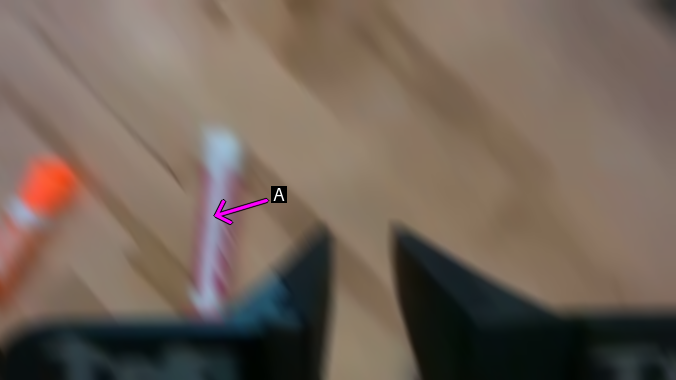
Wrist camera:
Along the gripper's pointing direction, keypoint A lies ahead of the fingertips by 71 mm.
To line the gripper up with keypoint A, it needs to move 74 mm left.
